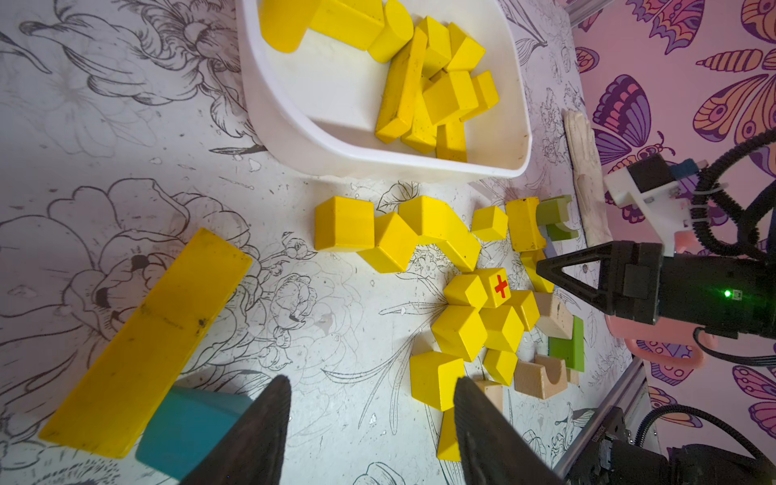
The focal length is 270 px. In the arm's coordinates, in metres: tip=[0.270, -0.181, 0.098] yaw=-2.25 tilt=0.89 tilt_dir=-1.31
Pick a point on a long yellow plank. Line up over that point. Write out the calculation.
Long yellow plank: pixel (146, 340)
Spot straight below the gripper: (288, 353)
Error right in the picture ≈ -0.069 m
Error up in the picture ≈ 0.014 m
Picture right, in the arm's axes = (cos(yaw), sin(yaw)) = (cos(-2.25), sin(-2.25)) = (-0.628, -0.778)
Picture up, in the arm's axes = (-sin(yaw), cos(yaw)) = (0.778, -0.628)
Move = error right × picture right + error up × picture up = -0.069 × (-0.628, -0.778) + 0.014 × (0.778, -0.628) = (0.054, 0.045) m
New position = tip + move = (0.270, -0.181) + (0.054, 0.045) = (0.324, -0.136) m
Length of the move = √(0.054² + 0.045²) = 0.070 m
Lined up before moving (within 0.02 m)? 0.070 ≥ 0.02, so no
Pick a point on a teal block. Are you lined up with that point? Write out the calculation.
Teal block: pixel (189, 419)
Spot straight below the gripper: (288, 353)
Error right in the picture ≈ -0.049 m
Error up in the picture ≈ -0.020 m
Picture right, in the arm's axes = (cos(yaw), sin(yaw)) = (cos(-2.25), sin(-2.25)) = (-0.628, -0.778)
Picture up, in the arm's axes = (-sin(yaw), cos(yaw)) = (0.778, -0.628)
Move = error right × picture right + error up × picture up = -0.049 × (-0.628, -0.778) + (-0.020) × (0.778, -0.628) = (0.015, 0.051) m
New position = tip + move = (0.270, -0.181) + (0.015, 0.051) = (0.285, -0.130) m
Length of the move = √(0.015² + 0.051²) = 0.053 m
Lined up (within 0.02 m)? 0.053 ≥ 0.02, so no
